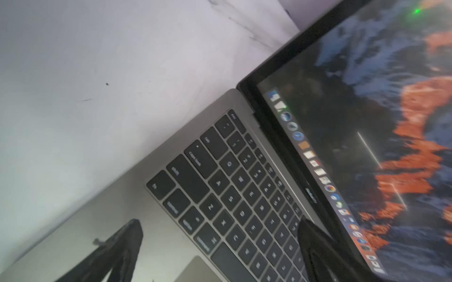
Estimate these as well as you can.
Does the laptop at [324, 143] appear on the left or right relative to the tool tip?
right
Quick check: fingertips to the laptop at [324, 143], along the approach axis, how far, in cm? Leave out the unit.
7
